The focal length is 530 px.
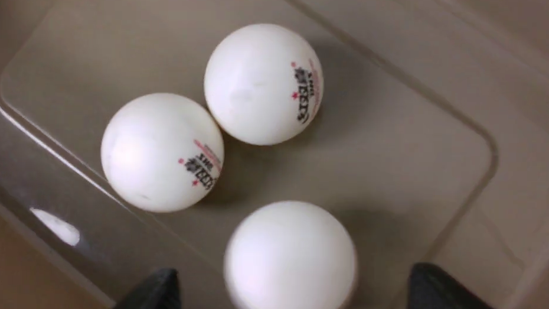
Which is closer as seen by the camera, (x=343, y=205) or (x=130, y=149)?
(x=130, y=149)

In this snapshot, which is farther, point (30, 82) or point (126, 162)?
point (30, 82)

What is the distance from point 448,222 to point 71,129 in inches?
5.68

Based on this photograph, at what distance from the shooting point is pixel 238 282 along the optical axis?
163 millimetres

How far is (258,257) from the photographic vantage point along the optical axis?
6.27 inches

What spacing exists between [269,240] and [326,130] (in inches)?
2.25

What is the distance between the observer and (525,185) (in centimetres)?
18.9

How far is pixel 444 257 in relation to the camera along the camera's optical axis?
0.189 meters

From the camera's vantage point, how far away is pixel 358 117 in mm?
197

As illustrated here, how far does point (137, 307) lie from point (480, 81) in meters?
0.150

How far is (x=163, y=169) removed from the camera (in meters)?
0.163

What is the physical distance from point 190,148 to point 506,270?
0.117m

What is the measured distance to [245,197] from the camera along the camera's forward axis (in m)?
0.197

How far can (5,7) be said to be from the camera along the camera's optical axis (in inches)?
8.41

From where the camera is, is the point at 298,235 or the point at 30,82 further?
the point at 30,82

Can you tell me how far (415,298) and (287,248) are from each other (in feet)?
0.168

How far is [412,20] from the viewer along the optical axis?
199 mm

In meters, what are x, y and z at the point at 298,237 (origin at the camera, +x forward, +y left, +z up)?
(0.154, -0.007, -0.024)

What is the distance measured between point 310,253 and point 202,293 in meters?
0.057

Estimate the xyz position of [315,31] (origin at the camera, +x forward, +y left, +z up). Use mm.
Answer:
(203, -15, 47)

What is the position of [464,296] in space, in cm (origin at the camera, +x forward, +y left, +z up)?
(9.7, -3.5, -2.6)
